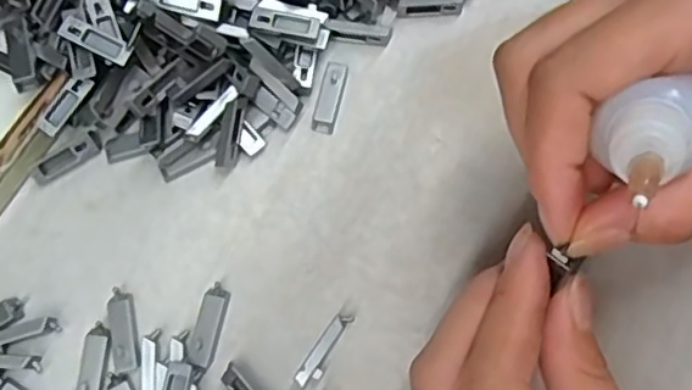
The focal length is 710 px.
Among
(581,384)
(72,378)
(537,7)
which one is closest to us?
(581,384)

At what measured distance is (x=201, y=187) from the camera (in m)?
0.24

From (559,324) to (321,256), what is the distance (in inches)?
3.38

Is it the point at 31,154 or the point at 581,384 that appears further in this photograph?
the point at 31,154

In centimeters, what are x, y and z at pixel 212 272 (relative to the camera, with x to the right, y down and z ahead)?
(-4.5, 2.6, 23.7)

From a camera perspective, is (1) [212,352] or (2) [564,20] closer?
(2) [564,20]

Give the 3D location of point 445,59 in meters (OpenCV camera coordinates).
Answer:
(0.036, -0.049, 0.256)

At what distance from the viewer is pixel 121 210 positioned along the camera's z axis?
245 mm

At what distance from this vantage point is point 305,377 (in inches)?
8.68

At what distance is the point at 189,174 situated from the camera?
246mm

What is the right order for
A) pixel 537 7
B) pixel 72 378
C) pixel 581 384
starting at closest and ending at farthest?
pixel 581 384 → pixel 72 378 → pixel 537 7

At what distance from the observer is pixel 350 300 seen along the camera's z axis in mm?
233

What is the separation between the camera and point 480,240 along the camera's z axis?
0.24 metres

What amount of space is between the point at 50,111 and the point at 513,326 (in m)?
0.17

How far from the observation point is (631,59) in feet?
0.51

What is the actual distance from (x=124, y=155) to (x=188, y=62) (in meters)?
0.04

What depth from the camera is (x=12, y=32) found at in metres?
0.23

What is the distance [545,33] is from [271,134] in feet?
0.36

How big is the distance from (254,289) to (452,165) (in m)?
0.08

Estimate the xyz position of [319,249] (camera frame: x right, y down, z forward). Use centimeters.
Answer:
(-0.9, 1.8, 23.7)

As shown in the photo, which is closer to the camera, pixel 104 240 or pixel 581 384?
pixel 581 384

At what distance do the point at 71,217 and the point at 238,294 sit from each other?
0.07 metres

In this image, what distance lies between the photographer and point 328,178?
0.24m
